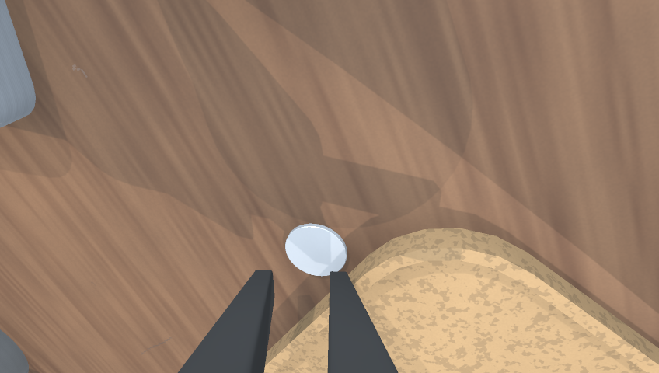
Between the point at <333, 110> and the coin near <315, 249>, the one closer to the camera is the point at <333, 110>.
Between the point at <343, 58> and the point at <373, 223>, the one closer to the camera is the point at <343, 58>.
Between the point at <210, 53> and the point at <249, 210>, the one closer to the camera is the point at <210, 53>.
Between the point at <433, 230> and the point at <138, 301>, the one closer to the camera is the point at <433, 230>.
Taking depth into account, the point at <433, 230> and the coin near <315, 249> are 1.6 inches apart.
